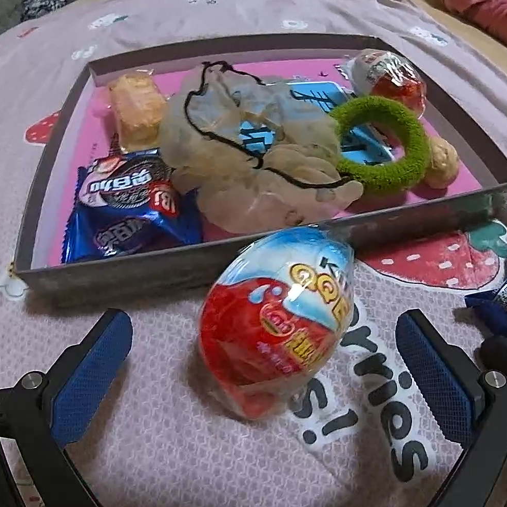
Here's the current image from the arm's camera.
Input: Ignore everything else; how wide is the wrapped egg at x=277, y=320?
Output: 4.7cm.
Input: What is the Euclidean distance between the wrapped egg at x=277, y=320 and the box at x=129, y=278?
Output: 7.7cm.
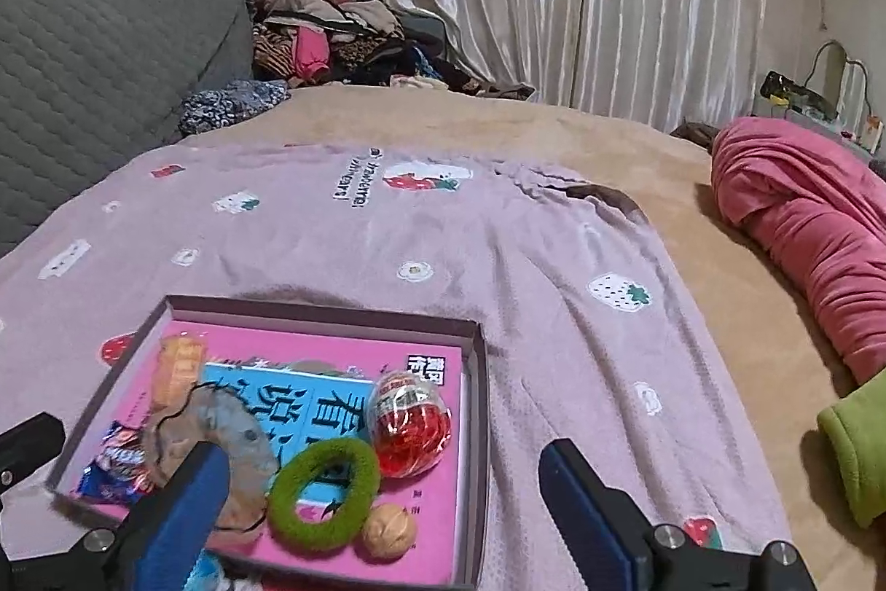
Input: Ignore everything else; how wide is the red egg toy at x=411, y=423?
Output: 5.6cm.
Input: What is the Euclidean distance between the red egg toy at x=411, y=423 and the shallow box at x=475, y=398?
Output: 8.1cm.
